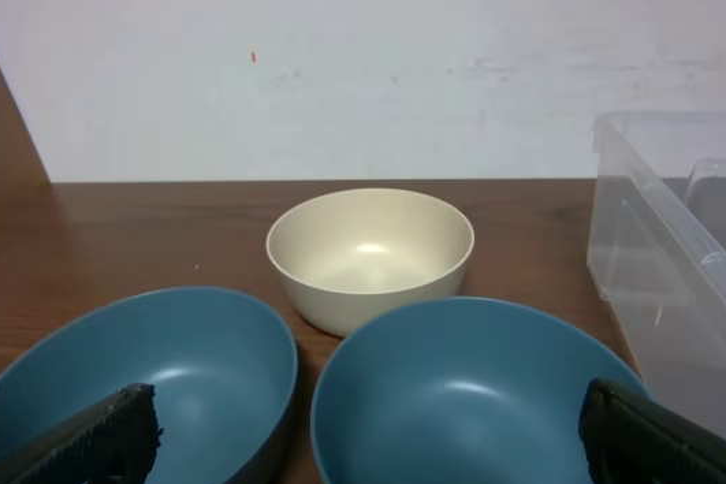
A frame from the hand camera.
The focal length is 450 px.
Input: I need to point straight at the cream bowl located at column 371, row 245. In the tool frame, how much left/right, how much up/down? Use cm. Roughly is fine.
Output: 1 centimetre right; 12 centimetres down
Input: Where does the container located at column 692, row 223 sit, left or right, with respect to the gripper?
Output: Right
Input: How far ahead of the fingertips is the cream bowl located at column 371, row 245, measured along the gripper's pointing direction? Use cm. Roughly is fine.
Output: Approx. 34 centimetres
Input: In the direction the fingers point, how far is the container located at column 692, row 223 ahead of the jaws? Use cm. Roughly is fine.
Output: Approx. 13 centimetres
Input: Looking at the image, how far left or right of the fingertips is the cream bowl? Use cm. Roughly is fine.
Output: 1 centimetre to the right
